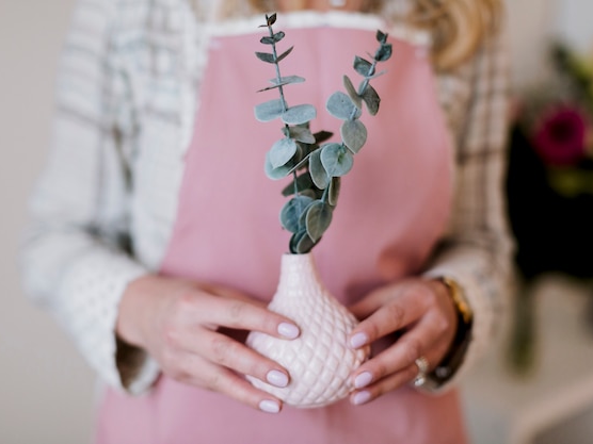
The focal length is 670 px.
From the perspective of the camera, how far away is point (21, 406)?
0.99 meters

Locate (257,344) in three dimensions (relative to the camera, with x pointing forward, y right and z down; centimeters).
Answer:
(51, -3, 9)

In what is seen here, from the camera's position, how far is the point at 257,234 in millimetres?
631

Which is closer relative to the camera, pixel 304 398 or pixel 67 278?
pixel 304 398

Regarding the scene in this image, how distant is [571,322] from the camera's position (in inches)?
65.8

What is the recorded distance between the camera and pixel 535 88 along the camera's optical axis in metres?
1.67

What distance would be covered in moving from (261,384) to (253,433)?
14 cm

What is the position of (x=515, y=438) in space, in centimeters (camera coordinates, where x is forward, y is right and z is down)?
(127, 41, 41)

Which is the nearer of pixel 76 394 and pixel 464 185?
pixel 464 185

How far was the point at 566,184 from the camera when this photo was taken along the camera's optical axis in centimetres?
143

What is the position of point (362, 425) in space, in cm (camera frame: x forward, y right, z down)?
(65, 6, 20)

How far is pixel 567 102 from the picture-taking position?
1509 millimetres

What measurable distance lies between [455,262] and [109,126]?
1.32ft

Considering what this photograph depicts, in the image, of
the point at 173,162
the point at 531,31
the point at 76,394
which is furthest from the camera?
the point at 531,31

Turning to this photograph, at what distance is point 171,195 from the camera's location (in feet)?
2.19

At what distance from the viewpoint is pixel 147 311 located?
0.60 meters

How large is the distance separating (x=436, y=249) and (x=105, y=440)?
1.46 feet

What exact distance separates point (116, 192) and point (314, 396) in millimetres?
356

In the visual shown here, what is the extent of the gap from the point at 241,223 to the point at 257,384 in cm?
17

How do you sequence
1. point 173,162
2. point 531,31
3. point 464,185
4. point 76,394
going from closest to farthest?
1. point 173,162
2. point 464,185
3. point 76,394
4. point 531,31

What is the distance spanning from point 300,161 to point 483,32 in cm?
42

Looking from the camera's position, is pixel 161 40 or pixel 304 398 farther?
pixel 161 40

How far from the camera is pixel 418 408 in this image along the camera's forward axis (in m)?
0.69
